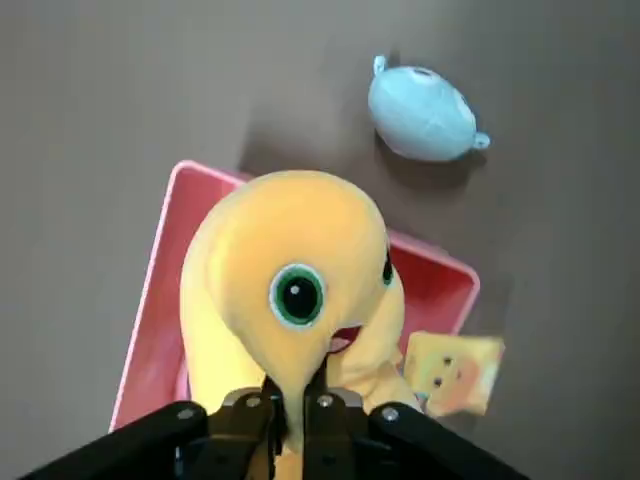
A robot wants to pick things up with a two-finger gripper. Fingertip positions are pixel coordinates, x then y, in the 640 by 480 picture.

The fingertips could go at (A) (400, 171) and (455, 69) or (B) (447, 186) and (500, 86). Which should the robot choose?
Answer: A

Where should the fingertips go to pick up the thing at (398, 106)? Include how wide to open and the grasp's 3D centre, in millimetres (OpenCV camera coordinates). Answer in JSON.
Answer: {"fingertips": [[398, 168], [440, 63]], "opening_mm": 87, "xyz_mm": [79, -105, 316]}

